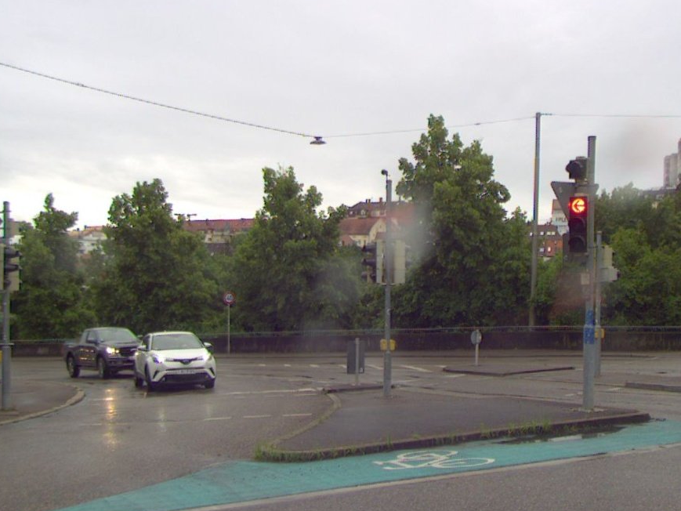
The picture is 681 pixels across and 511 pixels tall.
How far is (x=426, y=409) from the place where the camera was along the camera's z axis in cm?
1133

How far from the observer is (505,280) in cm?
3281

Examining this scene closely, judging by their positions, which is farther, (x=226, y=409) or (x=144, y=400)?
(x=144, y=400)

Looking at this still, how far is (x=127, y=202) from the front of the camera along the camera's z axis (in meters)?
45.7

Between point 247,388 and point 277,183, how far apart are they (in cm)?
2428

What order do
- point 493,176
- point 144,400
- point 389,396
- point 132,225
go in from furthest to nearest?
1. point 132,225
2. point 493,176
3. point 144,400
4. point 389,396

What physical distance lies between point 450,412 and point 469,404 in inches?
39.8

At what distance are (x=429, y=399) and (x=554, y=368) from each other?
289 inches

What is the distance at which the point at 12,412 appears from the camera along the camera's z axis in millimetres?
13909

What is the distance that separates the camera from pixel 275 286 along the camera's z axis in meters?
40.4

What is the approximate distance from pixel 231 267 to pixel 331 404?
29.2 metres

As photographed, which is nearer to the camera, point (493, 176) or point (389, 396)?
point (389, 396)

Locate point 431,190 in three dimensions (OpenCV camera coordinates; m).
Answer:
(3.81, -2.59, 32.36)

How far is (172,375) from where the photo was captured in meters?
19.7

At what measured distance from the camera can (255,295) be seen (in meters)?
41.8

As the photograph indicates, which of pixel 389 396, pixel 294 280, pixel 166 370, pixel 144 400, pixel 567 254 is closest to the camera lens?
pixel 567 254

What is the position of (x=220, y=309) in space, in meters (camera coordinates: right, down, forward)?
(-6.63, 2.90, 42.59)

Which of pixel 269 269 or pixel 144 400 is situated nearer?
pixel 144 400

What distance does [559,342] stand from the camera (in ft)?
98.9

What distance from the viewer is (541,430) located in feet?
32.9

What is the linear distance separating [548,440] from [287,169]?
33.1 meters

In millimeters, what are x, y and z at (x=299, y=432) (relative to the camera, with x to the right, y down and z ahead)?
(-494, 2055, 9216)

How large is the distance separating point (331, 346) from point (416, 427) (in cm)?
2653
